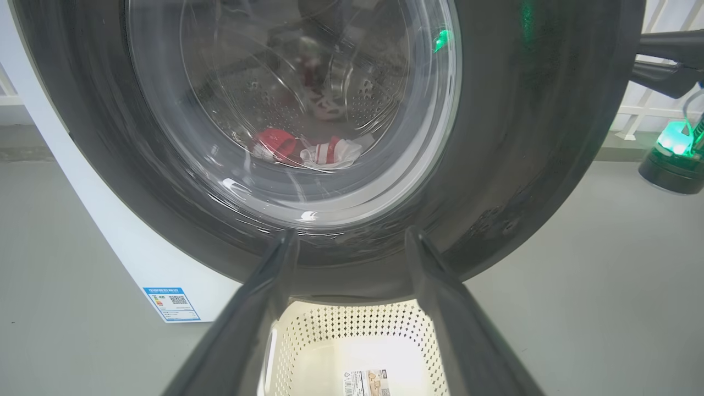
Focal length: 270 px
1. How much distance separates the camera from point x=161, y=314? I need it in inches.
Around 20.8 inches.
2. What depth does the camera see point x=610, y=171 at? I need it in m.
Around 1.222 metres.
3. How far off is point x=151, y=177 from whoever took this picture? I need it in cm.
Around 31.4 centimetres.
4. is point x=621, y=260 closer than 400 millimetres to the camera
No.
